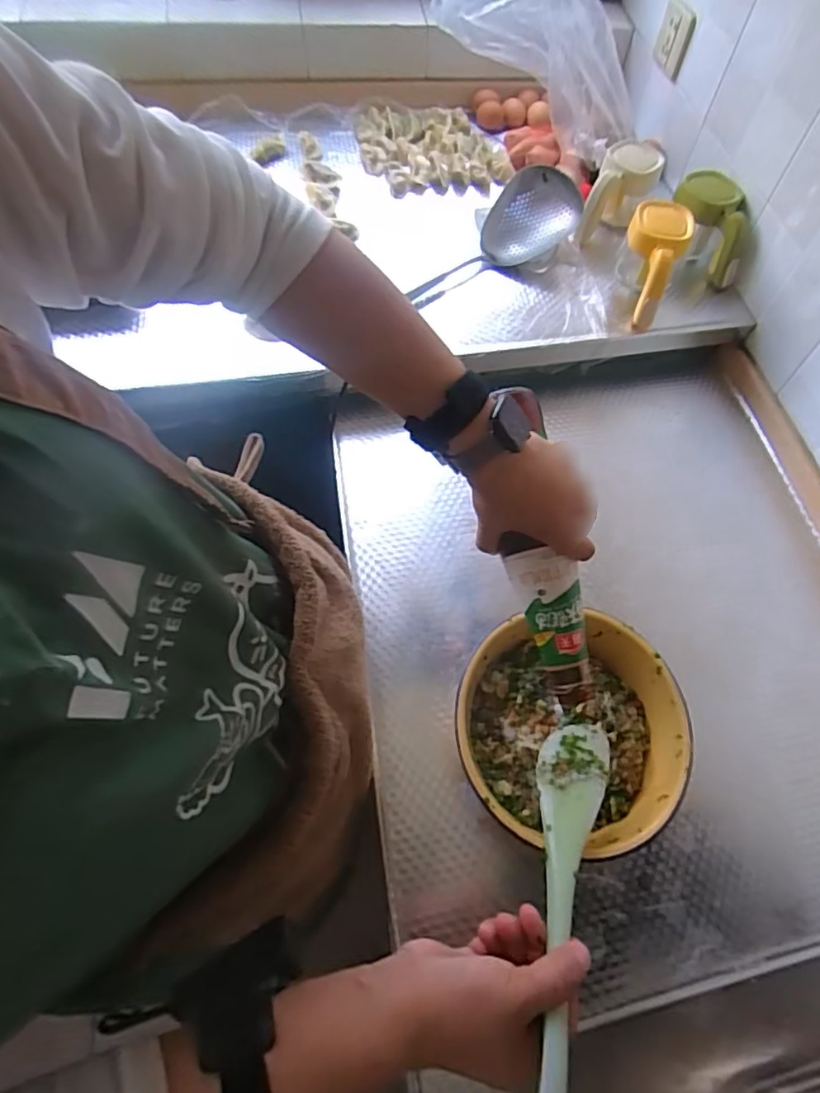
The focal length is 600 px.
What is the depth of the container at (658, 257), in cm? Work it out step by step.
Endpoints: (688, 210), (629, 329)
Actual size ≈ 18.0 cm
Size in the image = √((688 - 629)² + (329 - 210)²) = 133 px
Distance = focal length · actual size / size in the image = 600 · 18.0 / 133 = 81.2 cm
